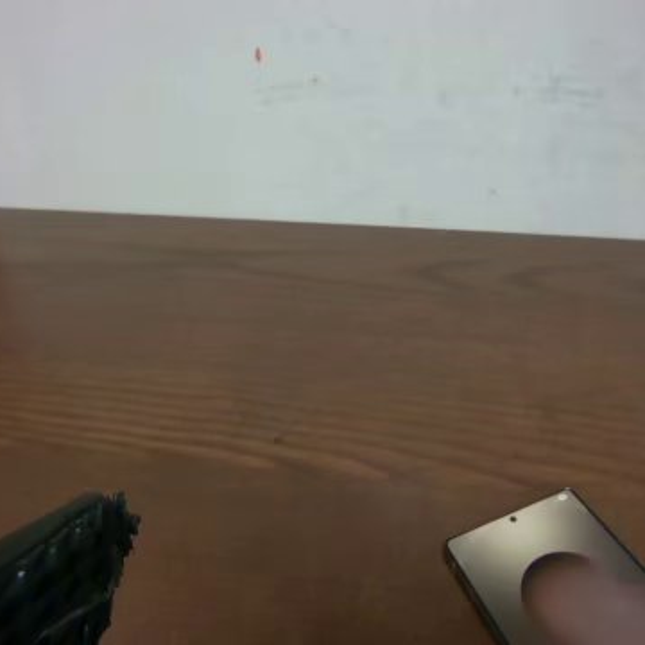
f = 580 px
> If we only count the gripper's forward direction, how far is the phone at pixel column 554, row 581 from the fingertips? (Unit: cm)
Only counting the approach direction, the phone at pixel column 554, row 581 is forward of the fingertip plane by 10.9cm.
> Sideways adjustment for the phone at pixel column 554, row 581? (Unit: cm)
In the left-right direction, the phone at pixel column 554, row 581 is displaced from the claw by 7.2cm to the right.
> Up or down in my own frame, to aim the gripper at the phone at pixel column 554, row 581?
In gripper coordinates, the vertical direction toward the phone at pixel column 554, row 581 is down.
